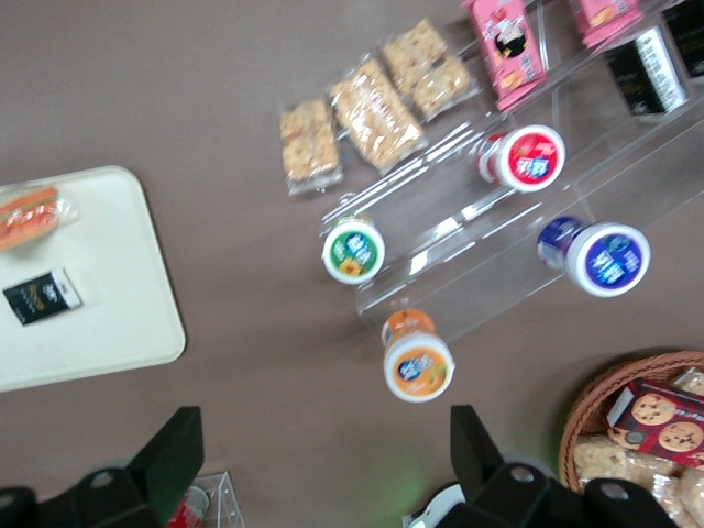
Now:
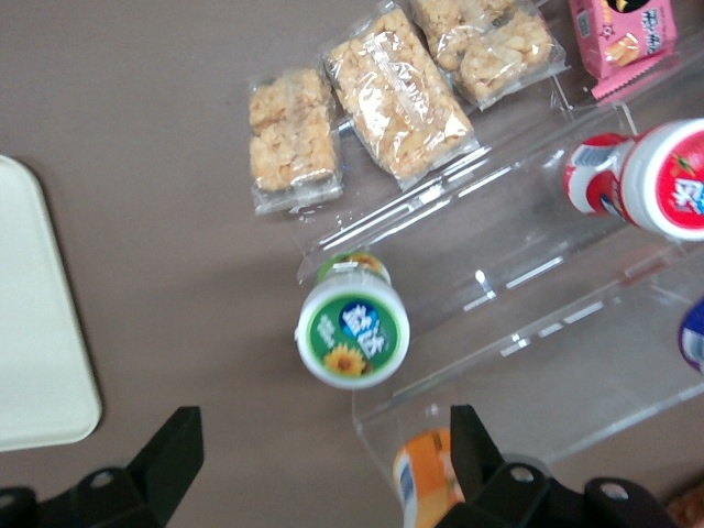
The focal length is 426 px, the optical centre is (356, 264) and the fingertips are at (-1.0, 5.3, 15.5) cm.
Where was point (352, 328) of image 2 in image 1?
[352, 249]
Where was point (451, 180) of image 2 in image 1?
[411, 167]
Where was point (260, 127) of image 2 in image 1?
[288, 139]
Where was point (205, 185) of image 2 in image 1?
[252, 180]
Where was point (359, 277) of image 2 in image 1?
[355, 220]
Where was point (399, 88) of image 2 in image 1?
[376, 110]
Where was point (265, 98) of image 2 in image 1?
[290, 120]
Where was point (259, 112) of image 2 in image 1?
[287, 130]
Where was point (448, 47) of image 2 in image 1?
[405, 83]
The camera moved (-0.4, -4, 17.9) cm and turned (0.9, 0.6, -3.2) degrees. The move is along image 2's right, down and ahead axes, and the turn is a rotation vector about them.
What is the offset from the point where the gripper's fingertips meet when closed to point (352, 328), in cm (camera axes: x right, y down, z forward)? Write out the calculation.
Same point in image 1: (352, 249)
Lens distortion: small
Without the rotation = (352, 249) rotated by (-0.9, -0.6, 3.2) degrees = (348, 255)
Shift in y = 255 - 328 = -73 px
Pixels from centre = 255 - 264 = -9 px
Depth = (focal length × move down - pixels from centre × move ahead) / shift = (426 × (-4) - (-9) × 17.9) / (-73) = (-1704 - (-161.1)) / (-73) = -1542.9 / (-73) = 21.1 cm
Right of the camera = (x - centre x) × depth / focal length = (352 - 356) × 21.1 / 426 = -0.2 cm
Down from the camera = (y - centre y) × depth / focal length = (328 - 264) × 21.1 / 426 = 3.2 cm
Offset = (right, down, depth) - fingertips = (-0.2, 3.2, 21.1) - (-1.0, 5.3, 15.5) = (0.8, -2.1, 5.6) cm
Between the fingers? no
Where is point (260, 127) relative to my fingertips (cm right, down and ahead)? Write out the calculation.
Same point in image 1: (288, 139)
Lens distortion: small
Without the rotation = (288, 139) rotated by (-0.9, -0.6, 3.2) degrees = (291, 142)
Shift in x = 291 - 260 = 31 px
Pixels from centre = 291 - 356 = -65 px
Depth = (focal length × move right - pixels from centre × move ahead) / shift = (426 × (-0.4) - (-65) × 17.9) / 31 = (-170.4 - (-1163.5)) / 31 = 993.1 / 31 = 32.0 cm
Right of the camera ≈ -7.3 cm
Down from the camera ≈ -10.4 cm
Offset = (right, down, depth) - fingertips = (-7.3, -10.4, 32.0) - (-1.0, 5.3, 15.5) = (-6.3, -15.7, 16.5) cm
Between the fingers? no
